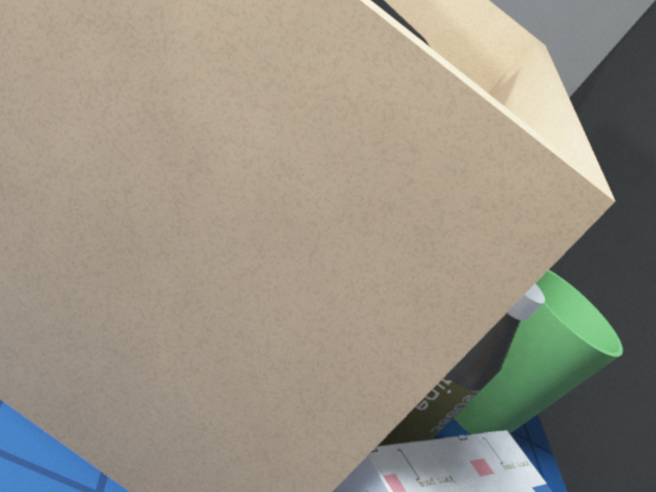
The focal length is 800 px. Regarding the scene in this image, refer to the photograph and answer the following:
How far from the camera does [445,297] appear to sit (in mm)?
281

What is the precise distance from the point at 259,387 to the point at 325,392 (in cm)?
2.6

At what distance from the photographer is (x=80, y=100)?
0.281 meters

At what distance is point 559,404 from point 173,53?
801 mm

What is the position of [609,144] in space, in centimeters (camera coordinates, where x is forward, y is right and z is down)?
(114.4, 40.3, -14.5)

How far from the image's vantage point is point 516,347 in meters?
0.525

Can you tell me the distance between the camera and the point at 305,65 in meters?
0.261

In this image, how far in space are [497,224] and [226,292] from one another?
0.335ft

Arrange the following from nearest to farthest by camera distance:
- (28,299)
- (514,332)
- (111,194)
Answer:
1. (111,194)
2. (28,299)
3. (514,332)

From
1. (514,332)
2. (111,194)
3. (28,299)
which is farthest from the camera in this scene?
(514,332)

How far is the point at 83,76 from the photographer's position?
0.278 meters

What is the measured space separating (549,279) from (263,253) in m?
0.342

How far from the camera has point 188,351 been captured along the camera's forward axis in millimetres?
310

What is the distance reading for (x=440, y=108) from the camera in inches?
10.15

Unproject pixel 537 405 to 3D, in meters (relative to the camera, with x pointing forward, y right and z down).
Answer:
(0.541, 0.142, 0.109)

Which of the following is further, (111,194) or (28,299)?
(28,299)

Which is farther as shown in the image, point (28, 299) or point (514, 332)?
point (514, 332)

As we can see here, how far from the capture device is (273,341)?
301mm

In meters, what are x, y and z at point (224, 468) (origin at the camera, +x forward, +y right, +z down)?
(0.327, -0.042, 0.091)

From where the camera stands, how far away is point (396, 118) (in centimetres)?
26.2

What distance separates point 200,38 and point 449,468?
217 mm

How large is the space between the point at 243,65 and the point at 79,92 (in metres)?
0.061
